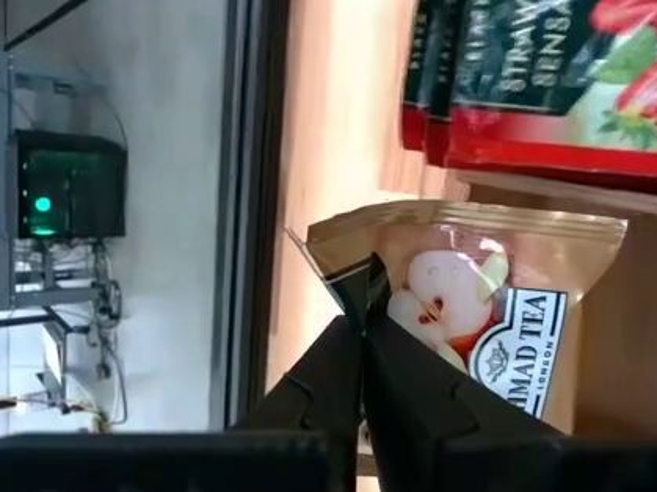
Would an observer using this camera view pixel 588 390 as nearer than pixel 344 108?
Yes

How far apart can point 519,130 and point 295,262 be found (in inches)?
6.87

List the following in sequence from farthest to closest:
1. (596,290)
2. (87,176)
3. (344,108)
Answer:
(87,176) → (344,108) → (596,290)

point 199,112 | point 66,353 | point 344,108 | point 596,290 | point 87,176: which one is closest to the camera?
point 596,290

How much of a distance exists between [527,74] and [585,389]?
102 millimetres

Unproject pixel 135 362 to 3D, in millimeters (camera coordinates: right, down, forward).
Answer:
(-960, 581, 2492)

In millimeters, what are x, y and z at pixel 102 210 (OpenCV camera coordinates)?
(-1103, -172, 2448)

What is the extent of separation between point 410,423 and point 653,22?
9.4 centimetres

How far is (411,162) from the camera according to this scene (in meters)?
0.213

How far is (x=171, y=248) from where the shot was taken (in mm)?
2163

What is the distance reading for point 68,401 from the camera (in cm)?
294.0

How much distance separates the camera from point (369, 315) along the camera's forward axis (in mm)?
99

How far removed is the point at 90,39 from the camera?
2.743 metres

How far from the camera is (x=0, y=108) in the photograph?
2291 millimetres

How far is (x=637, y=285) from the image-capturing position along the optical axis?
146 millimetres

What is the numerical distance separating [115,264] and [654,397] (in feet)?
9.038

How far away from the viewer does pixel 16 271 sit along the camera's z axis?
2.525 metres

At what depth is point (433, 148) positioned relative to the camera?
0.411 ft

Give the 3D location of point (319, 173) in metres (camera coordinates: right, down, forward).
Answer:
(-0.005, -0.036, 0.254)

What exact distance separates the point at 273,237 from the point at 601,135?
19.5cm

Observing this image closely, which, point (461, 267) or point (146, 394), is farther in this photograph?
point (146, 394)

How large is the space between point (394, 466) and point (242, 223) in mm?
210

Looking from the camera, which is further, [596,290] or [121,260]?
[121,260]
